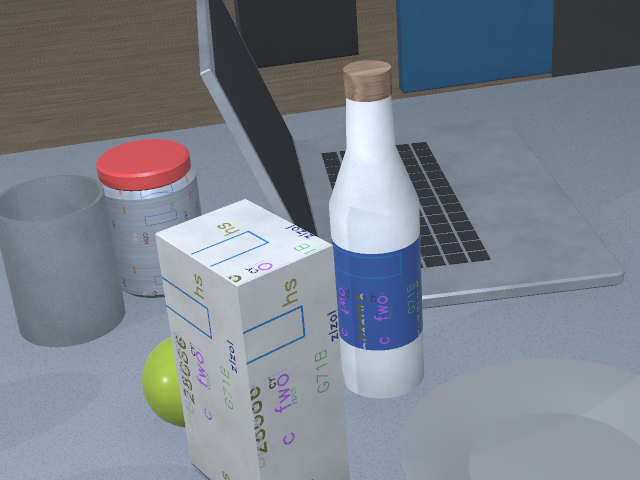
Checking: how far is the laptop at [453, 170] from my camera right now? A rough figure will do.
Roughly 1052mm.

I need the actual distance from the mug at [60, 260] to the spot at [89, 312], not the on-screen one. A rough figure will do.
Roughly 52mm.

Let me know the depth of the mug at [60, 260]. A rough figure will do.
Roughly 802mm.

Can you tell how far the spot at [89, 312] is from the camera? A rough figure will do.
Roughly 830mm.

How much distance separates the camera from the bottle at [376, 245]? A rough figure will do.
Roughly 691mm.

Work out how far the box at [256, 346] is from the spot at [593, 29]. A rough figure will do.
Roughly 2320mm.

